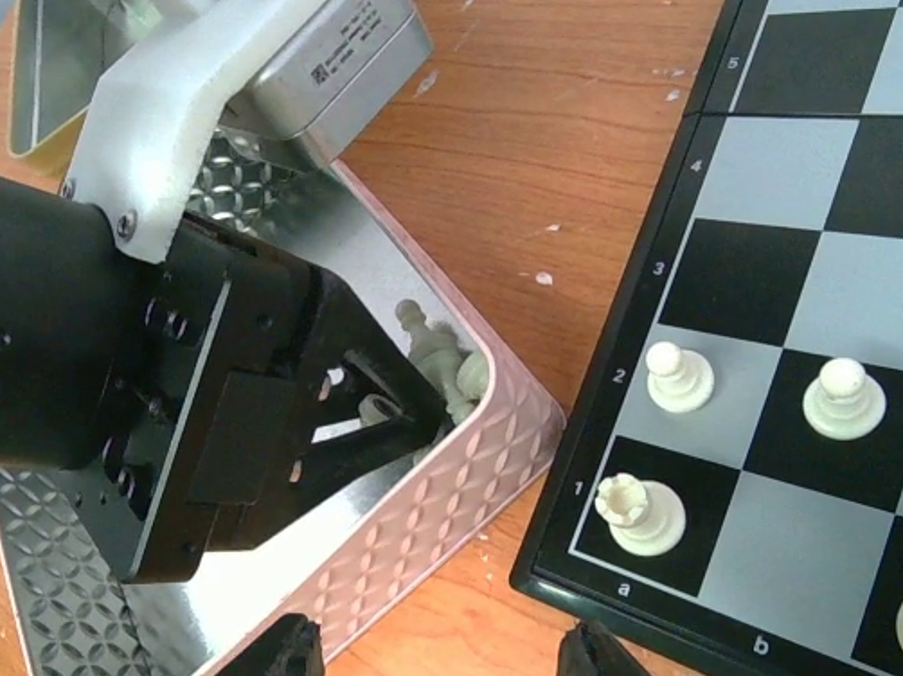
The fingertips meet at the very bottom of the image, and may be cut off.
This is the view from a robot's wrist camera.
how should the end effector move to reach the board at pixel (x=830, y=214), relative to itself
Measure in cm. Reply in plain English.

In the end effector's own frame, reaching the board takes a move of 9.4 cm to the right, 3.6 cm up and 10.6 cm forward.

